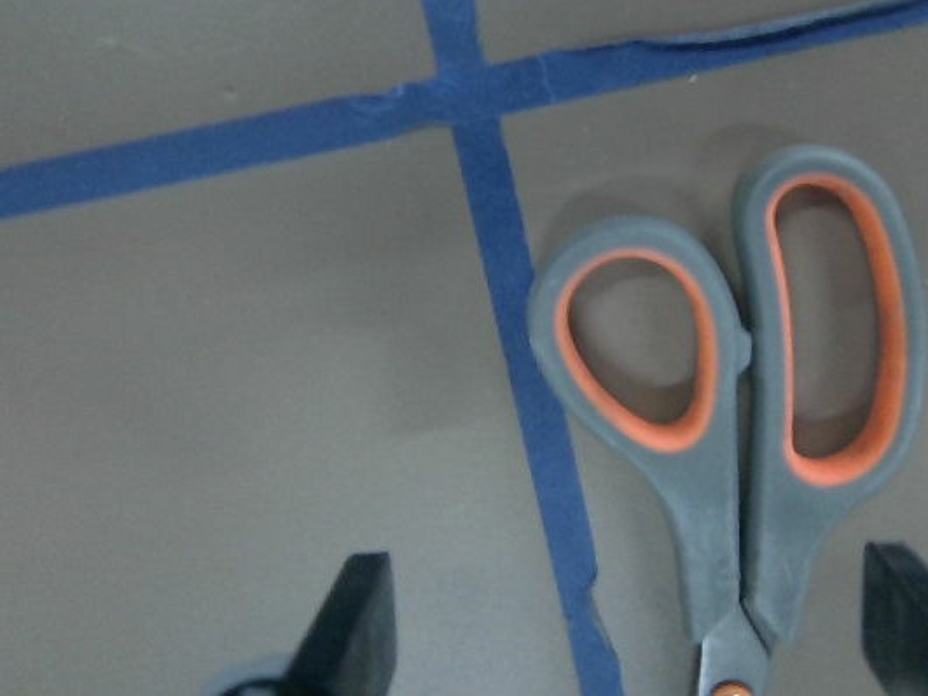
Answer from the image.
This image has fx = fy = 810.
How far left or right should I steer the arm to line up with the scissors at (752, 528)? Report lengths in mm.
27 mm right
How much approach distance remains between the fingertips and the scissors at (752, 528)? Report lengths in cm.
about 1 cm
